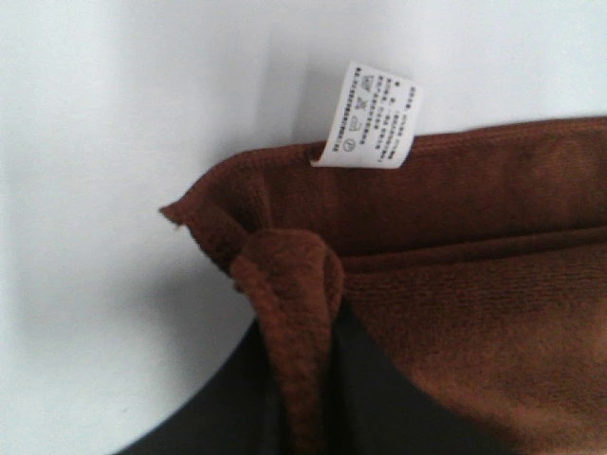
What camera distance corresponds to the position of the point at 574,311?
164 mm

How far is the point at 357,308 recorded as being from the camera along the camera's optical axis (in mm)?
143

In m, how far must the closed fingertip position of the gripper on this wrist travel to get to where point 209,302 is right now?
0.043

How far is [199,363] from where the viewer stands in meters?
0.154

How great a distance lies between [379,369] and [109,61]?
0.377ft

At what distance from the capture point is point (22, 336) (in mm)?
144

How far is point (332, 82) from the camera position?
15.1 centimetres

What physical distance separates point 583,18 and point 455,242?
9.0 centimetres

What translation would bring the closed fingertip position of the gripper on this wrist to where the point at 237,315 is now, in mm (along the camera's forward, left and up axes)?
(32, 21, -4)

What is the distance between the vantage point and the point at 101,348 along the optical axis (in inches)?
5.83

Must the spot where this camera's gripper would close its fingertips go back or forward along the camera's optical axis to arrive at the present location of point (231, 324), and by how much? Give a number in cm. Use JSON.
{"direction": "forward", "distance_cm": 3.3}

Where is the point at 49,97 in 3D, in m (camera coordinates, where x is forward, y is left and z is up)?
(0.137, 0.073, 0.032)

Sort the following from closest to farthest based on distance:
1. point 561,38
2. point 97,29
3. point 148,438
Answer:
point 148,438
point 97,29
point 561,38

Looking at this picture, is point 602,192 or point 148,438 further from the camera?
point 602,192

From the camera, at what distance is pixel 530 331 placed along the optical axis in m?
0.160

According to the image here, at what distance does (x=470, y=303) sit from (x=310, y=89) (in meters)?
0.088

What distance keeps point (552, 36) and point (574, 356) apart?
111mm

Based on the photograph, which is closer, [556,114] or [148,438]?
[148,438]

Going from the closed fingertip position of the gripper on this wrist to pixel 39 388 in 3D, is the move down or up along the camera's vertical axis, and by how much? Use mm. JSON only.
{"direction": "down", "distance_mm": 24}

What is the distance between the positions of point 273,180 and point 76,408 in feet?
0.311

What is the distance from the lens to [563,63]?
6.44 inches

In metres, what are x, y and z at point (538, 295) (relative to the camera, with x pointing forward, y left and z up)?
(0.161, -0.081, -0.030)

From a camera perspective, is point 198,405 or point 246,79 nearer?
point 198,405

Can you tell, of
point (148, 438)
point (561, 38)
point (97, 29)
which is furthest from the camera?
point (561, 38)

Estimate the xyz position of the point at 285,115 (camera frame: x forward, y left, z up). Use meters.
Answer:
(0.149, 0.005, 0.029)

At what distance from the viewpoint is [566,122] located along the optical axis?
0.540 feet

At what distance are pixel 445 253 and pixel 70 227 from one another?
119 millimetres
